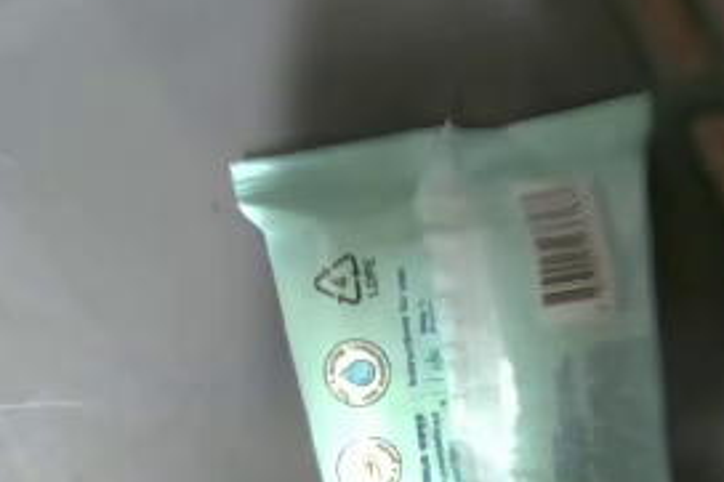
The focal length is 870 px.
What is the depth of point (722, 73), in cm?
15.9
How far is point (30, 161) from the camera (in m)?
0.163
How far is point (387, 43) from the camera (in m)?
0.174
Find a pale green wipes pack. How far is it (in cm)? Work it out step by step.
Position in the image: (456, 238)
Endpoints: (317, 452), (662, 398)
Span in the image = √((662 − 317)² + (452 − 398)²) = 349 px
True span ≈ 7.0 cm
Distance from the camera = focal length × true span ÷ span in the image = 870 × 7.0 ÷ 349 = 17.4 cm
